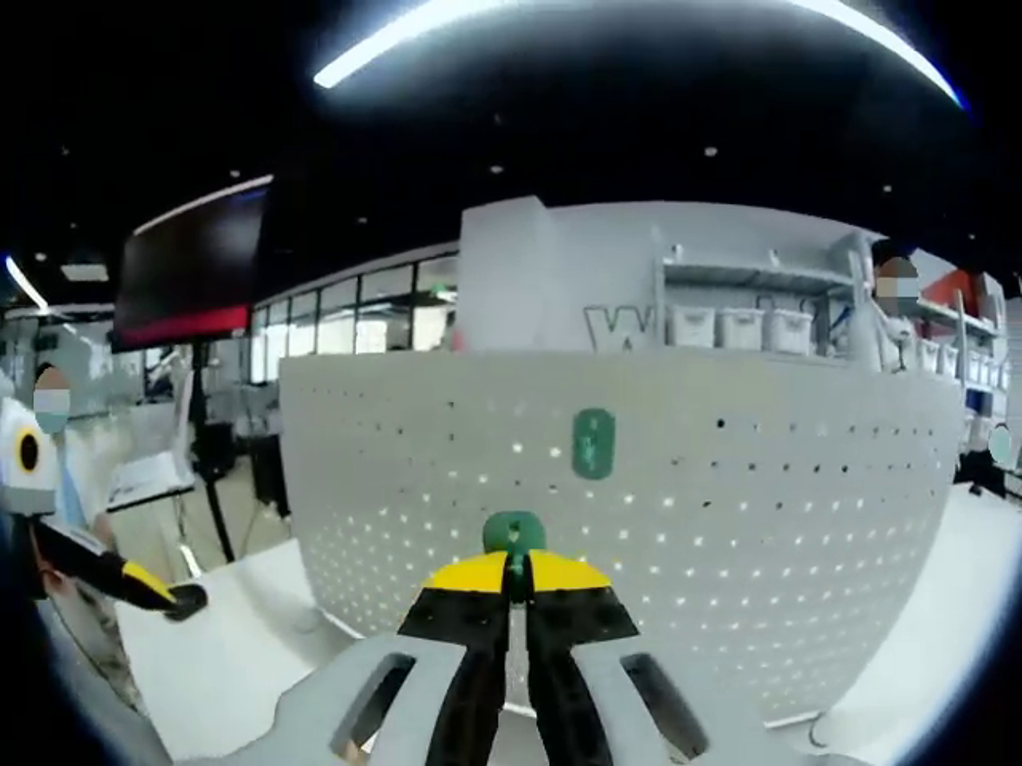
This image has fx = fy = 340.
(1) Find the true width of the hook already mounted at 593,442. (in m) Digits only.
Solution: 0.026
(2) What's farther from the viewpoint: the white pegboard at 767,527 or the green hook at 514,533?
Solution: white pegboard
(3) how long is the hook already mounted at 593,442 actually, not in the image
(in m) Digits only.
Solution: 0.046
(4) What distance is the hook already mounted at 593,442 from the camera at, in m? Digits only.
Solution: 0.205
